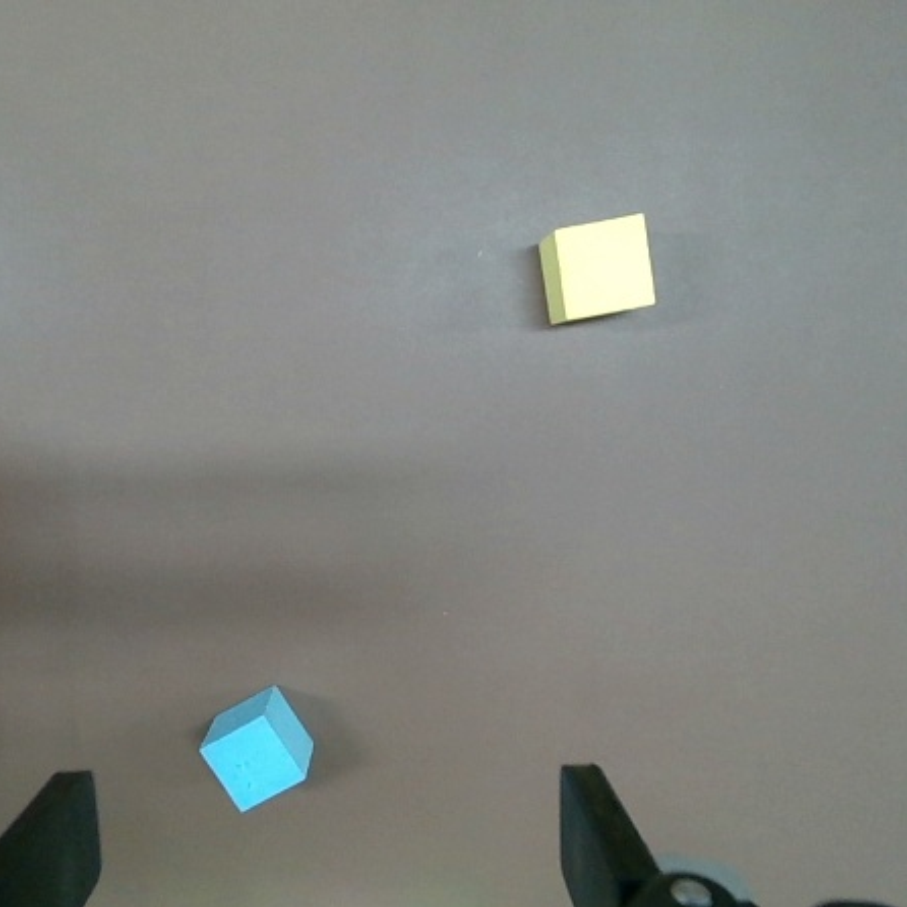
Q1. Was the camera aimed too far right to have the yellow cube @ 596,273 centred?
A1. No.

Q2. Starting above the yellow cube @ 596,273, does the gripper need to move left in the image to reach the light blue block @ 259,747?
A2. Yes.

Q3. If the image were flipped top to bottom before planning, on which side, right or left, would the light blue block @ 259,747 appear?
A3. Left.

